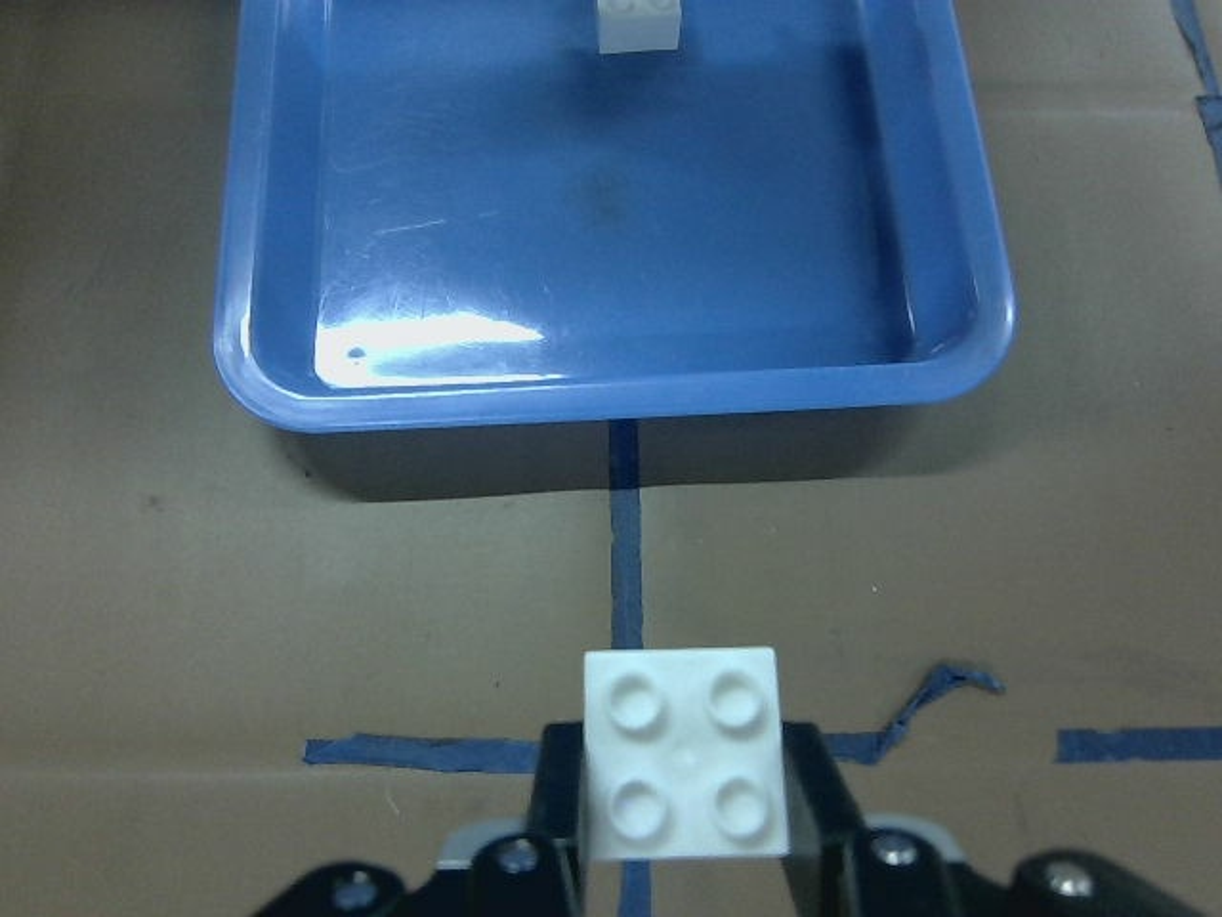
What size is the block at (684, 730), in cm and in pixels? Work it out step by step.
Real span: about 3.2 cm
Edges: (683, 649), (687, 856)
Span in pixels = sqrt((687 - 683)^2 + (856 - 649)^2) = 207 px
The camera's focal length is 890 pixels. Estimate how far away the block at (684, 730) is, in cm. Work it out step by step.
Depth = focal length * real span / span in pixels = 890 * 3.2 / 207 = 13.8 cm
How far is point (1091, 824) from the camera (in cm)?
27.2
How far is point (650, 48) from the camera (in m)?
0.358
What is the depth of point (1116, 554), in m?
0.298
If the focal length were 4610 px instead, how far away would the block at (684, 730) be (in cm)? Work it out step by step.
Depth = focal length * real span / span in pixels = 4610 * 3.2 / 207 = 71.3 cm
